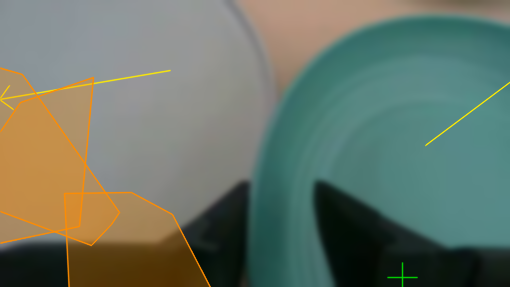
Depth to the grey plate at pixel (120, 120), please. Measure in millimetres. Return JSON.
{"answer_mm": 134}
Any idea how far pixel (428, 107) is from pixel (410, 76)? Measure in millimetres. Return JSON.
{"answer_mm": 21}
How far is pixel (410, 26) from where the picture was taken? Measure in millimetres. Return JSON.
{"answer_mm": 139}
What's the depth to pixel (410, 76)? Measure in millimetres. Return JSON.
{"answer_mm": 146}
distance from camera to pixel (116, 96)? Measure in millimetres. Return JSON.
{"answer_mm": 138}
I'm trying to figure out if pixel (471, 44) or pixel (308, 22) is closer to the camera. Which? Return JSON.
{"answer": "pixel (471, 44)"}
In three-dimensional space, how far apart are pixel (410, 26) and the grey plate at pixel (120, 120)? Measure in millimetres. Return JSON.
{"answer_mm": 164}
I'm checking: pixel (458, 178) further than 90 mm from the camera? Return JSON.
{"answer": true}
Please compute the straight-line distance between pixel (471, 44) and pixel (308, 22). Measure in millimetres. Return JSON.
{"answer_mm": 100}
